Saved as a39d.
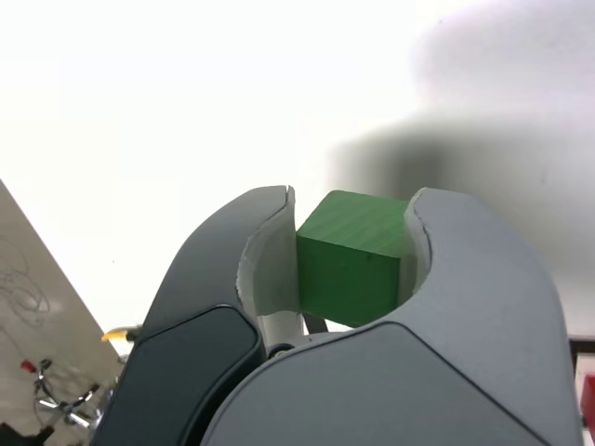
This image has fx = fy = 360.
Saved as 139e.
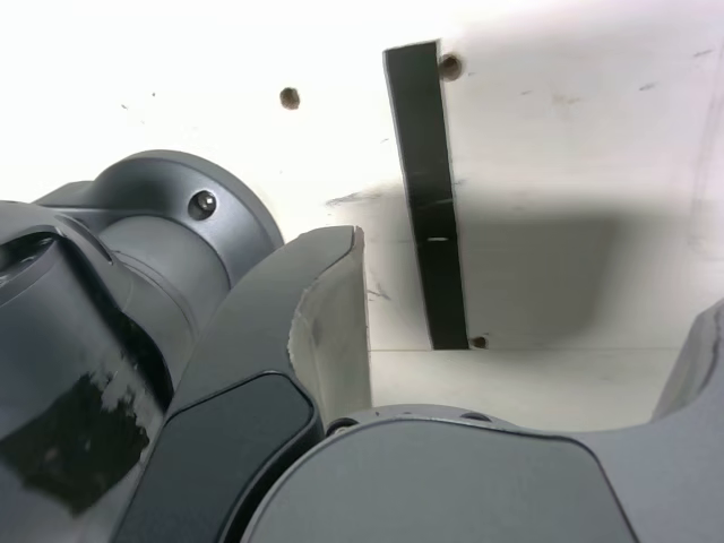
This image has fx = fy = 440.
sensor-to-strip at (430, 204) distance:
19 cm
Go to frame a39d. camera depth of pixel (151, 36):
24 cm
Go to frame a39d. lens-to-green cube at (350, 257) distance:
11 cm
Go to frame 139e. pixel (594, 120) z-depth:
16 cm
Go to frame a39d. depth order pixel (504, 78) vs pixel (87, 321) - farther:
pixel (87, 321)
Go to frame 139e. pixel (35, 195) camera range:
23 cm
